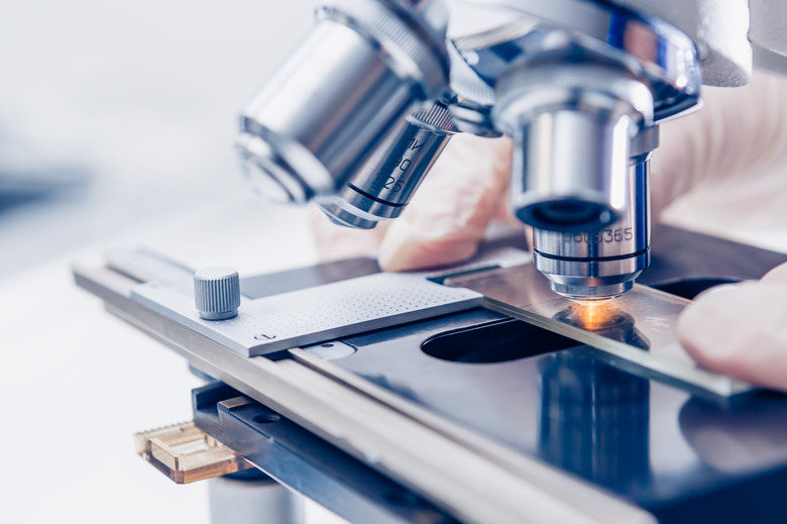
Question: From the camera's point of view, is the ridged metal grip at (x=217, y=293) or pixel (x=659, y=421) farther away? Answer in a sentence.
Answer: The farther one is the ridged metal grip at (x=217, y=293).

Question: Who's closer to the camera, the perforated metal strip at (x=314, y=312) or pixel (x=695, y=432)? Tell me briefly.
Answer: Pixel (x=695, y=432), it seems.

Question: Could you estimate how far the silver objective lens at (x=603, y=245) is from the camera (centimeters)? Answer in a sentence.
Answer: I'd say 23.9 centimetres.

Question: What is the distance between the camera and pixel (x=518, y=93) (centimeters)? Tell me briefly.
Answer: Looks like 20.8 centimetres.

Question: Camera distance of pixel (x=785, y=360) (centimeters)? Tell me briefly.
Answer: 22.0 centimetres, roughly.

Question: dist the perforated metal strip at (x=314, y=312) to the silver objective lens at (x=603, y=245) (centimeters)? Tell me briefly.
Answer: Best guess: 6.5 centimetres.

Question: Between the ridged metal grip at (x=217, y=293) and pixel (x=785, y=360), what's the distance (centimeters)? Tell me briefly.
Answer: Best guess: 11.1 centimetres.

